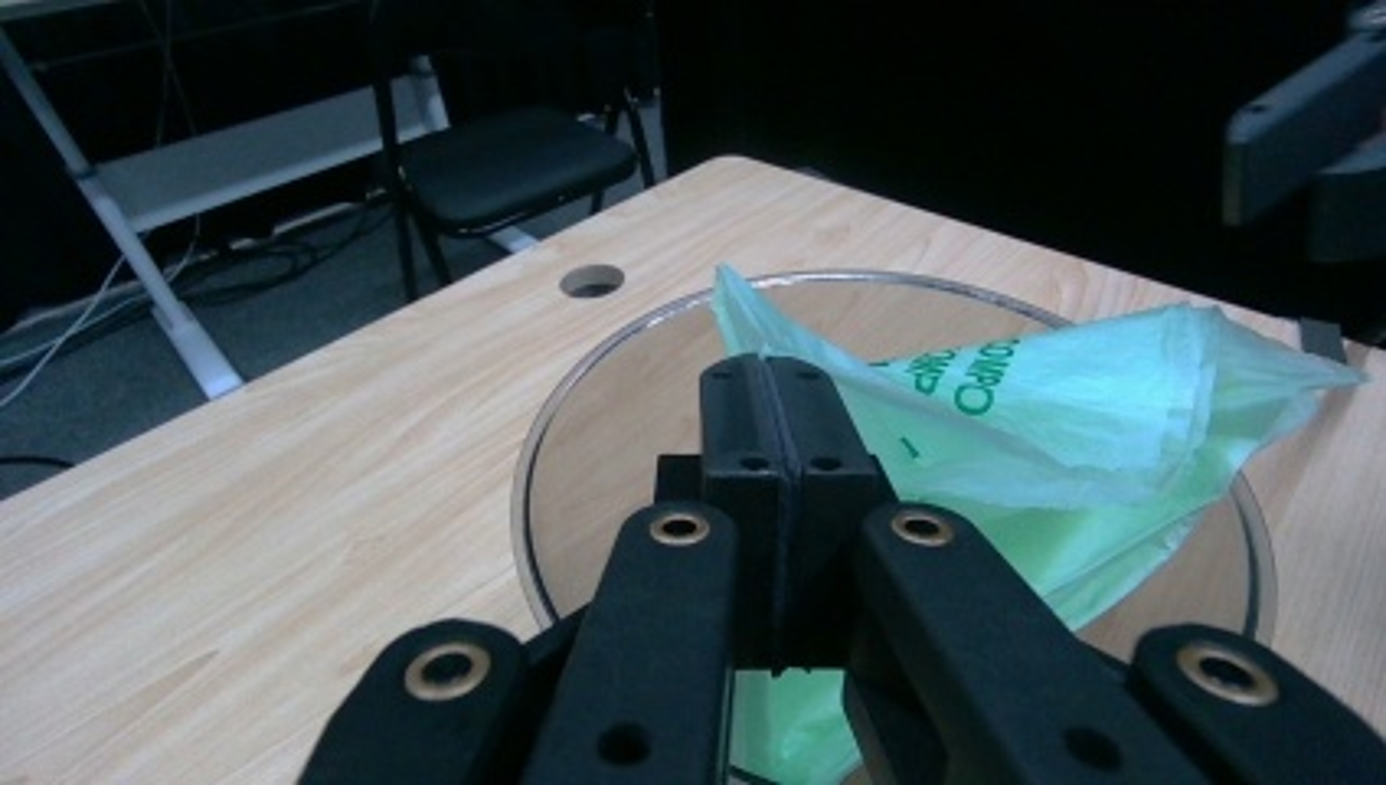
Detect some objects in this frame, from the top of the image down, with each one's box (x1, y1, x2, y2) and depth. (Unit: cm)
1. white desk: [0, 0, 445, 399], 148.9 cm
2. black folding chair: [369, 0, 637, 298], 115.1 cm
3. green plastic bag: [713, 265, 1366, 628], 15.2 cm
4. round glass lid: [513, 271, 1275, 661], 19.4 cm

